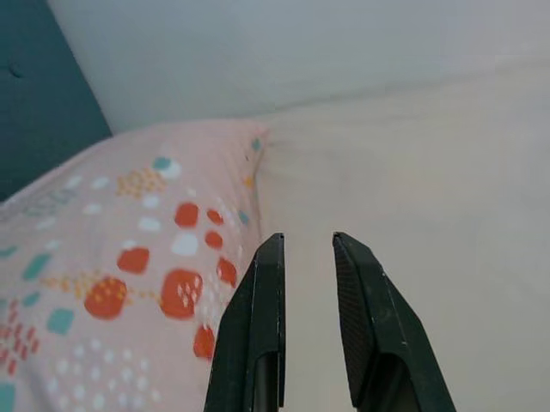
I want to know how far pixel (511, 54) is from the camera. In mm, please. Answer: 872
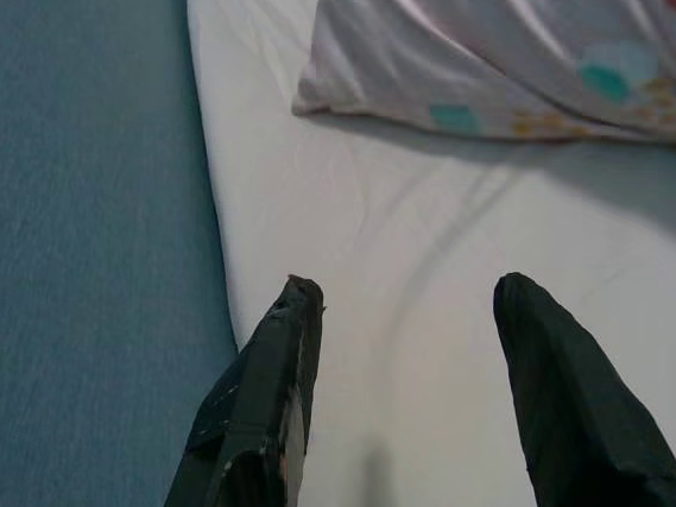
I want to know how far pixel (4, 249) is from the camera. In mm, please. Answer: 198
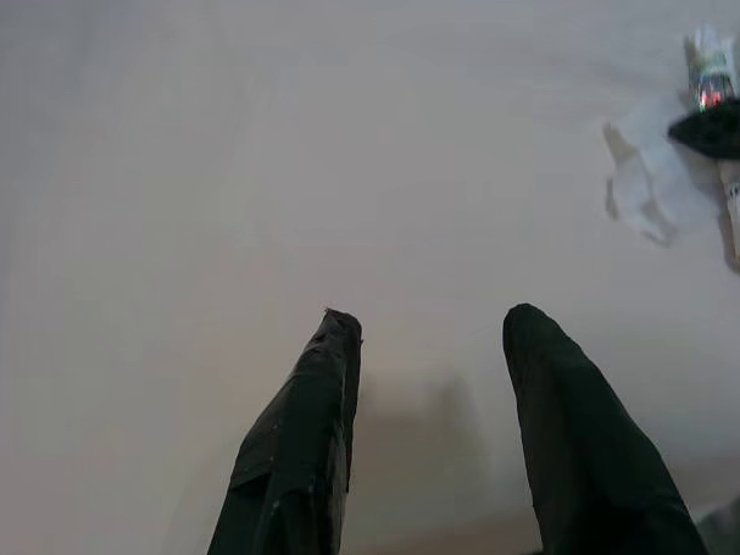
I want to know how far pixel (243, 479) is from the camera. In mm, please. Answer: 65
